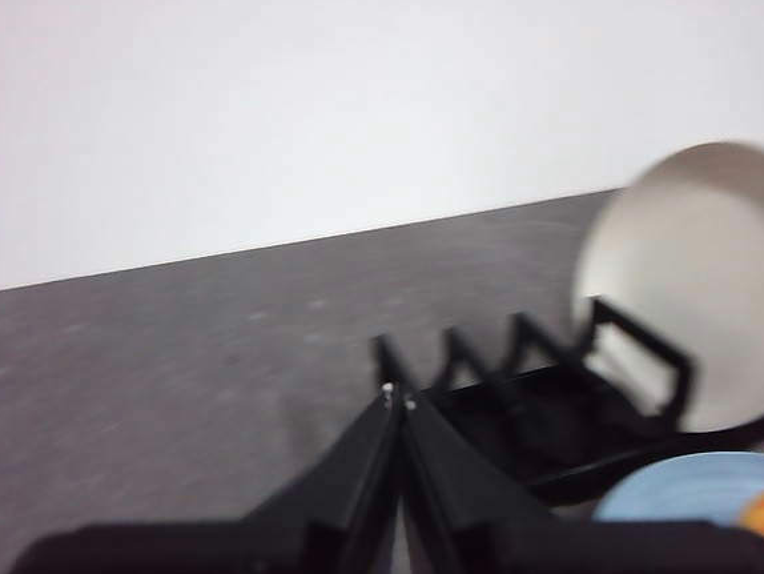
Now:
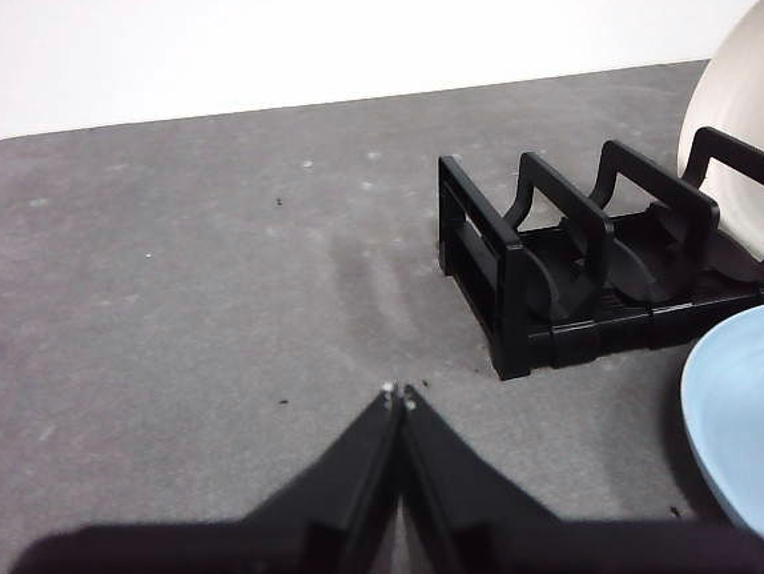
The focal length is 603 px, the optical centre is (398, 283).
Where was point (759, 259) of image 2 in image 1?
[645, 414]
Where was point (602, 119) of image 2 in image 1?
[518, 258]
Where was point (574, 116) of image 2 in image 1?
[494, 256]
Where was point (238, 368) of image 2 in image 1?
hidden
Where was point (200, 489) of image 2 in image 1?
out of view
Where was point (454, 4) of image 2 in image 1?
[383, 158]
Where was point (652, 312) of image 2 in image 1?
[561, 472]
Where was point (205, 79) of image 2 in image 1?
[157, 232]
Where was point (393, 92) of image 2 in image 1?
[333, 233]
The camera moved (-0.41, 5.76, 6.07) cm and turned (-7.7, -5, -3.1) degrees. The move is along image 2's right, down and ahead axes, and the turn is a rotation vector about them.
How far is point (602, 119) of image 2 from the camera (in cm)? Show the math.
Same point in image 1: (518, 258)
Lens distortion: small
Corrected for the turn = (518, 258) rotated by (7.7, 5, 3.1) degrees = (579, 183)
Shift in y = 183 - 119 = 64 px
Pixels from centre = 183 - 283 = -100 px
Depth = (focal length × move down - pixels from centre × move ahead) / shift = (603 × 5.76 - (-100) × 6.07) / 64 = (3473.28 - (-607)) / 64 = 4080.28 / 64 = 63.8 cm
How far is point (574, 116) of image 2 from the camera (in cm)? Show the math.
Same point in image 1: (494, 256)
Lens distortion: small
Corrected for the turn = (494, 256) rotated by (7.7, 5, 3.1) degrees = (554, 179)
Shift in y = 179 - 116 = 63 px
Pixels from centre = 179 - 283 = -104 px
Depth = (focal length × move down - pixels from centre × move ahead) / shift = (603 × 5.76 - (-104) × 6.07) / 63 = (3473.28 - (-631.28)) / 63 = 4104.56 / 63 = 65.2 cm
